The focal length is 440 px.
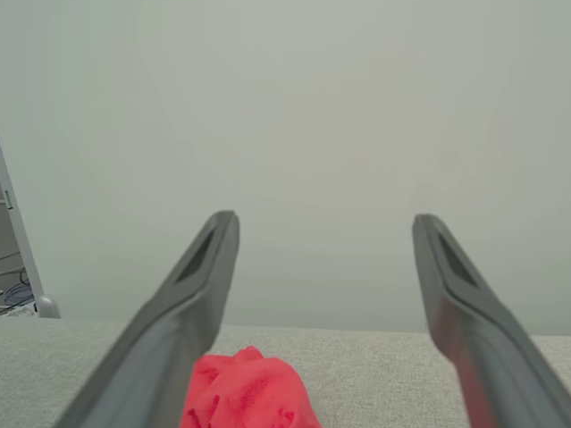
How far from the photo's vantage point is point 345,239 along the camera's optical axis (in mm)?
662

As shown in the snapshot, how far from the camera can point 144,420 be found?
67 millimetres

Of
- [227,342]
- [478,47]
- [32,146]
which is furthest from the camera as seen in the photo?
[32,146]

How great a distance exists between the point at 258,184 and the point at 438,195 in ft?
0.862

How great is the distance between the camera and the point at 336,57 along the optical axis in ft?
1.862

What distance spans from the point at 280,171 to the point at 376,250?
187mm

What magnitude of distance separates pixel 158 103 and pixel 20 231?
402 millimetres

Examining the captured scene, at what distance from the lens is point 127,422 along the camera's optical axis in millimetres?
65

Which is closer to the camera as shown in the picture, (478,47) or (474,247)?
(478,47)

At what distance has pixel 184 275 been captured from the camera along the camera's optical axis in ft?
0.300

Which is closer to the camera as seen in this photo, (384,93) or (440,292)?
(440,292)

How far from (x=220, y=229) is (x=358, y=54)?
0.515m

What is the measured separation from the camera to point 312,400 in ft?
1.198

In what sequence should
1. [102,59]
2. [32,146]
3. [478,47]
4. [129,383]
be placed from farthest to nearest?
1. [32,146]
2. [102,59]
3. [478,47]
4. [129,383]

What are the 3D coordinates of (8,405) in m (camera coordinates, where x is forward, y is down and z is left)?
(0.396, 0.165, 0.239)

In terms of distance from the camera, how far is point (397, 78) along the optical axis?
55.7 centimetres

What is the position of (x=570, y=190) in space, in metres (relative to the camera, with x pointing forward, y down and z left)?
(0.552, -0.030, -0.375)

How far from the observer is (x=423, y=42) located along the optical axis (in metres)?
0.533

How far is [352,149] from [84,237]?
0.506 meters

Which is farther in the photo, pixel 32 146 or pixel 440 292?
pixel 32 146

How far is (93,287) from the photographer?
0.837 m

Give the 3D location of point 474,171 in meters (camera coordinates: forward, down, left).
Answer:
(0.575, -0.058, -0.254)

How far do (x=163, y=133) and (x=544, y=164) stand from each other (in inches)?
21.41
